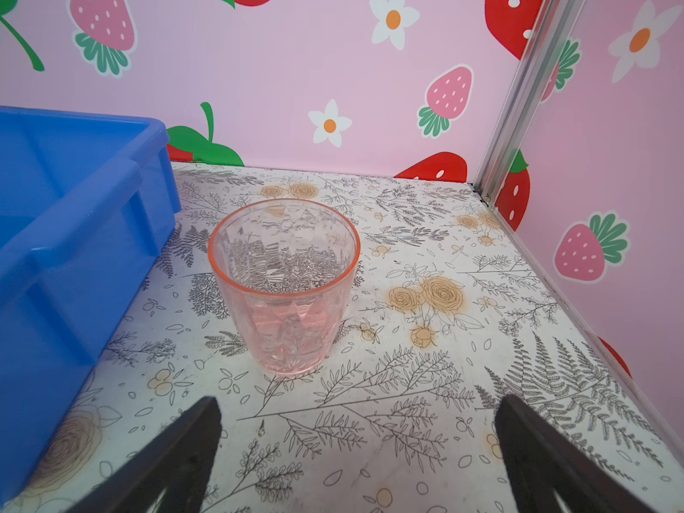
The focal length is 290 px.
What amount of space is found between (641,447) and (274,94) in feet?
1.631

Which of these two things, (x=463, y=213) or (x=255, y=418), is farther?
(x=463, y=213)

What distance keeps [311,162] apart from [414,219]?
200 millimetres

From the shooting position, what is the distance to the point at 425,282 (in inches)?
11.11

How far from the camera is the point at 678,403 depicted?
22.7cm

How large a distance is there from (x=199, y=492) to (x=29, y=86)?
54.6cm

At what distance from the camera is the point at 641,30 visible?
0.258 meters

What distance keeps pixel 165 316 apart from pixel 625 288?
0.421m

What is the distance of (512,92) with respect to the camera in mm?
403

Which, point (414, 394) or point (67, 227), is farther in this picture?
point (414, 394)

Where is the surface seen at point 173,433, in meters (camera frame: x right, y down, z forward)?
(-0.044, 0.043, 0.079)

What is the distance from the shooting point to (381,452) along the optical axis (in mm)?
175

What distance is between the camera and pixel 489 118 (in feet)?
1.419

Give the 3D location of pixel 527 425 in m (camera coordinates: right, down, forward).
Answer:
(0.051, 0.043, 0.077)

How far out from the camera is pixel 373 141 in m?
0.449

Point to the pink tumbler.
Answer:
[283,284]

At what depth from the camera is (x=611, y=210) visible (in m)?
0.286

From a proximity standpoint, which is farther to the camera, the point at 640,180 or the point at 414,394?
the point at 640,180
